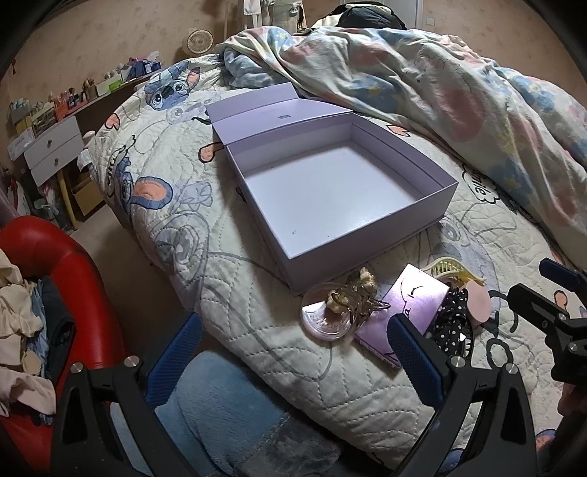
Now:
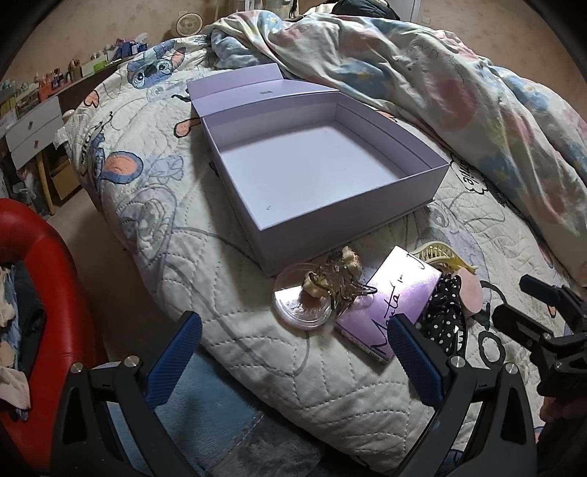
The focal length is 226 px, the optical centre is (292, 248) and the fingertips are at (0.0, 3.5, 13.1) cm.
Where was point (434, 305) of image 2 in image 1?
[442, 317]
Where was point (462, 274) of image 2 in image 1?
[470, 287]
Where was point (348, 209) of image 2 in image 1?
[365, 235]
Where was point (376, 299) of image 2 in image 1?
[390, 313]
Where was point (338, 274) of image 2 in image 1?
[356, 293]
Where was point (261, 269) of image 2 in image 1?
[289, 289]
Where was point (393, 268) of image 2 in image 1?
[405, 284]
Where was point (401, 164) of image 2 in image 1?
[415, 183]
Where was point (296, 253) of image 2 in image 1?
[320, 274]
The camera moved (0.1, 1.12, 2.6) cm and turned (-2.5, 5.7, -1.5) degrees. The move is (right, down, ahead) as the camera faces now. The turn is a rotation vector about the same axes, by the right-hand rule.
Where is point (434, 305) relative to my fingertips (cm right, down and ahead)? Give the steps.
Same point in image 1: (442, 317)
Lens distortion: too large to triangulate
Depth by eye ≈ 14.9 cm
Right of the camera ≈ 11.2 cm
Down from the camera ≈ 4.5 cm
From the fingertips = (right, down, depth) − fingertips = (11.2, 4.5, 14.9) − (0.0, 3.5, 13.1) = (11.2, 1.0, 1.8) cm
Would the fingertips close on that exact spot? no
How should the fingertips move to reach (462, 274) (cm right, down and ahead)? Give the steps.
Same point in image 1: (470, 287)
Lens distortion: too large to triangulate
Depth by eye ≈ 17.7 cm
Right of the camera ≈ 17.0 cm
Down from the camera ≈ 2.6 cm
From the fingertips = (right, down, depth) − fingertips = (17.0, 2.6, 17.7) − (0.0, 3.5, 13.1) = (17.0, -0.9, 4.6) cm
Would the fingertips close on that exact spot? no
